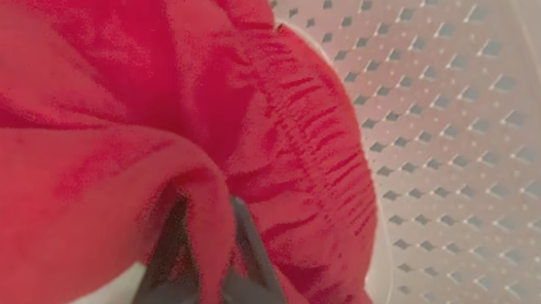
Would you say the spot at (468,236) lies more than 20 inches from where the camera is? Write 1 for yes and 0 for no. 0
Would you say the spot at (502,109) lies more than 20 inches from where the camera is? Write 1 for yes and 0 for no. 0
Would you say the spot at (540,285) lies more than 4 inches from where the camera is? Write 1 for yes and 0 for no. 1
